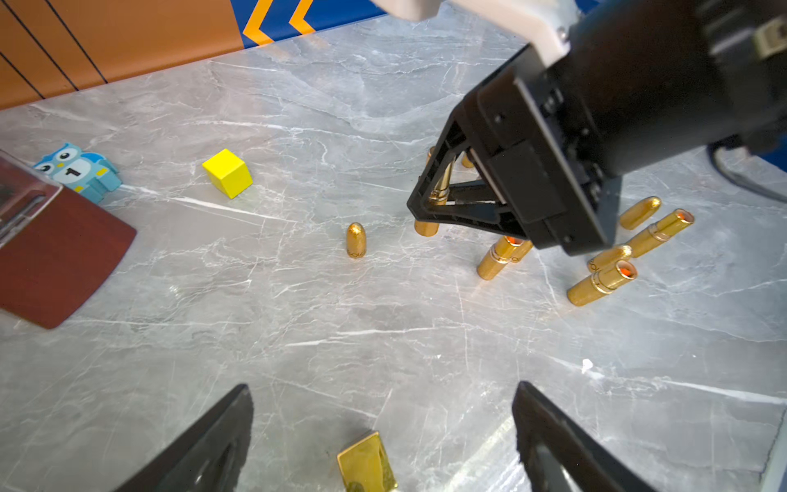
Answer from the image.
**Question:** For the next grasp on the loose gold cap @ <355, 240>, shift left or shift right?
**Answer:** Left.

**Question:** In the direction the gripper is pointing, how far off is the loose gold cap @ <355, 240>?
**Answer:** About 160 millimetres along the axis.

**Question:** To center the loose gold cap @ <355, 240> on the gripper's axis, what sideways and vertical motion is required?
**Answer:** Go 26 millimetres to the left and 25 millimetres down.

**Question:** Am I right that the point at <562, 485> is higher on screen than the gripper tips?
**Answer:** No.

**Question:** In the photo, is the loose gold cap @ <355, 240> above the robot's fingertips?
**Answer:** Yes.

